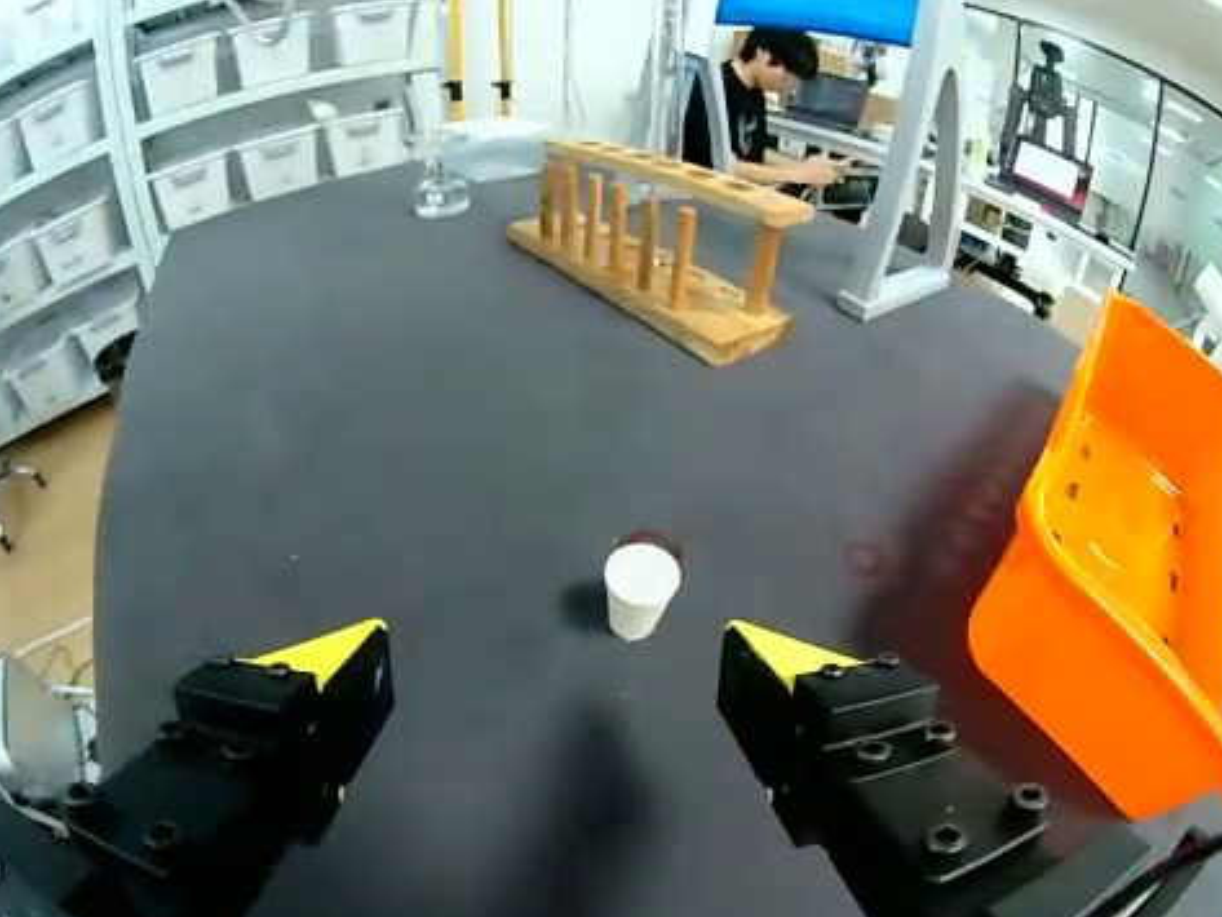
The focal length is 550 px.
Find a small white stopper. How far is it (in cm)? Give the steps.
Position in the image: (636, 590)
Edges: (605, 591), (675, 591)
Size in the image = 675 - 605 = 70 px
Actual size ≈ 2.0 cm
Depth = focal length × actual size / size in the image = 550 × 2.0 / 70 = 15.7 cm
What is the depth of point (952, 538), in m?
0.181
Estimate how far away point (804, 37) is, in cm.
122.9
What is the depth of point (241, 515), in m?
0.202
